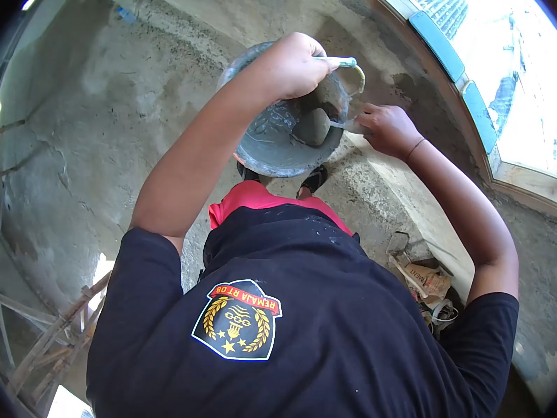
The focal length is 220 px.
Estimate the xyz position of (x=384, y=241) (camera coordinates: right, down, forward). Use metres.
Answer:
(0.821, 0.248, 1.498)

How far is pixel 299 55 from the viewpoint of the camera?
0.556ft

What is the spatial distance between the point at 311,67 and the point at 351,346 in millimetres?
278

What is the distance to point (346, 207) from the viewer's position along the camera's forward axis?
56.00 inches

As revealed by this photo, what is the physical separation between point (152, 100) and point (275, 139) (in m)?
1.10

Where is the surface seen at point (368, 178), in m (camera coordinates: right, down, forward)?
(0.585, -0.202, 1.307)

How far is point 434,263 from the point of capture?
5.165 feet

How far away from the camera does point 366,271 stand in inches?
11.03

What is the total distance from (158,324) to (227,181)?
120.2cm

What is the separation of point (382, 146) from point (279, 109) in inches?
13.04

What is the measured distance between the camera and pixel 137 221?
0.24 metres

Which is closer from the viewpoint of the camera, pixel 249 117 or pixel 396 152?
pixel 249 117

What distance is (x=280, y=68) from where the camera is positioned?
167 mm

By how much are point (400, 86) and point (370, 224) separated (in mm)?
1171

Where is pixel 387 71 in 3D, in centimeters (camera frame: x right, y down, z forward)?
(27.2, -34.7, 40.7)

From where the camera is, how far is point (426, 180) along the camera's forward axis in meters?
0.29

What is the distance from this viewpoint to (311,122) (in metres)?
0.50

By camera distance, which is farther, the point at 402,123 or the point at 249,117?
the point at 402,123

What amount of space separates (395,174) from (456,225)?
86.0cm

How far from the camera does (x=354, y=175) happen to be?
1311mm
